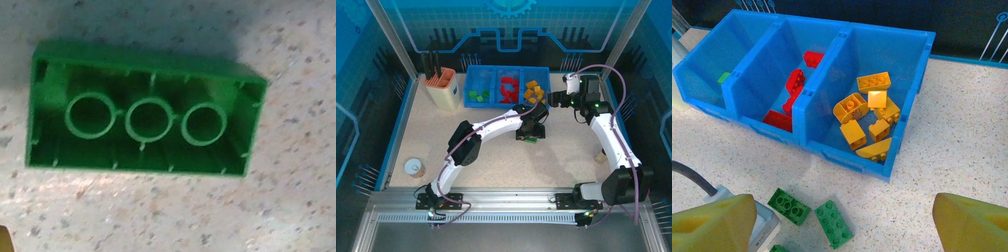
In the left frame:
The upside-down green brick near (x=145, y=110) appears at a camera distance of 12 centimeters.
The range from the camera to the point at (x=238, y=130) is 13 centimeters.
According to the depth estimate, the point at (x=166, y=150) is 13 centimeters from the camera.
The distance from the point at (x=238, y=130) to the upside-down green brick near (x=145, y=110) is 3 centimeters.
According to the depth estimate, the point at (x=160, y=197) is 15 centimeters from the camera.
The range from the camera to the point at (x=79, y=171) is 15 centimeters.
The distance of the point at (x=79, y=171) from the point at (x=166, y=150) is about 3 centimeters.
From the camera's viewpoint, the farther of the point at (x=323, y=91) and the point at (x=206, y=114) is the point at (x=323, y=91).
